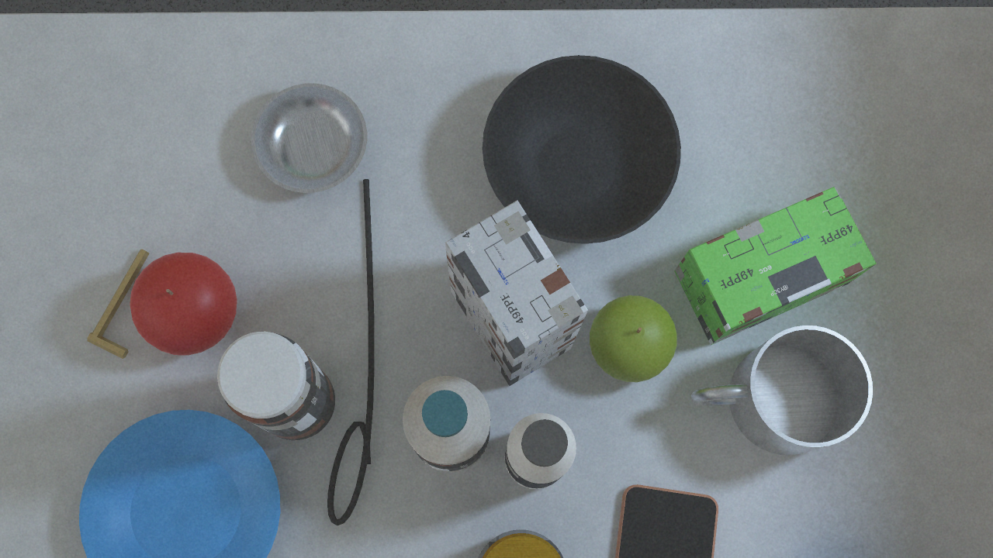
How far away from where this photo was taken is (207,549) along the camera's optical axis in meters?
0.867

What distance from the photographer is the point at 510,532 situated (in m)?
0.766

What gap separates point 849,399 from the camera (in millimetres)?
872

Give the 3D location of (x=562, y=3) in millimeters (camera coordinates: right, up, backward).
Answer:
(105, 435, -1820)

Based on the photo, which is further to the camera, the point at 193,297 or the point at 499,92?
the point at 499,92

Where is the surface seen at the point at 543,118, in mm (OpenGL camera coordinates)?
(38, 131, -941)

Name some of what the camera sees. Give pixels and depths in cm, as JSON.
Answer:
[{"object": "box", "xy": [773, 265], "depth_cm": 85.3}, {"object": "jar", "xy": [275, 386], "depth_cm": 74.5}]

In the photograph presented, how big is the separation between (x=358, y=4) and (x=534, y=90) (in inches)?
38.02

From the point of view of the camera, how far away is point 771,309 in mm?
846

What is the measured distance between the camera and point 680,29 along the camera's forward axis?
3.185 ft

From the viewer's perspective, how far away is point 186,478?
879mm

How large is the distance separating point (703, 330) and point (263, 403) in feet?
1.177

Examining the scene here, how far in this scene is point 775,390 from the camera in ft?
2.950

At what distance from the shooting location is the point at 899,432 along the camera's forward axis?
2.942 feet

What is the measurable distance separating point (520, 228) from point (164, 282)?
272mm

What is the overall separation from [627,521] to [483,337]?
0.176 metres

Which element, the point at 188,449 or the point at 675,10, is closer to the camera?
the point at 188,449

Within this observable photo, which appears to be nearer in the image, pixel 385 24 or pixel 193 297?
pixel 193 297
